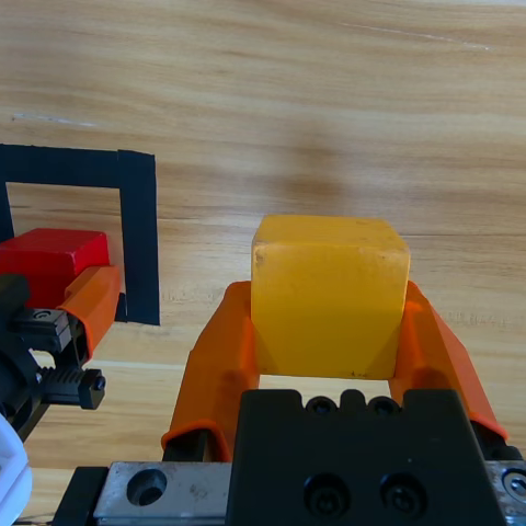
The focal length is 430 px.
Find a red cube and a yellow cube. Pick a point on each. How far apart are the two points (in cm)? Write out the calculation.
Red cube: pixel (52, 256), depth ≈ 20.6 cm
Yellow cube: pixel (329, 274), depth ≈ 11.7 cm
Gap in the image plane ≈ 12.9 cm
Depth gap = 20.6 - 11.7 = 8.9 cm
Straight-line distance = √(gap in the image plane² + depth gap²) = √(12.9² + 8.9²) = 15.7 cm
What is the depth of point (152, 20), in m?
0.207
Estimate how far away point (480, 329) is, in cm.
26.9
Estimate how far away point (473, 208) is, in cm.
24.2
